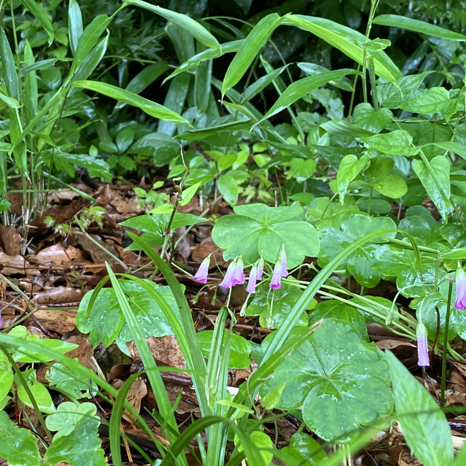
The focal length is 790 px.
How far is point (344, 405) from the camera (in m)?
0.34
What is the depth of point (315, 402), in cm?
34.1
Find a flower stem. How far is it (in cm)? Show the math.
Position in the image: (445, 345)
Endpoints: (442, 404), (450, 281)
Size in the image = sqrt((450 - 442)**2 + (404 - 281)**2) = 123 px
True size ~ 6.4 cm
Distance = focal length * true size / size in the image = 790 * 6.4 / 123 = 41.1 cm
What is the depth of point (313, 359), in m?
0.36
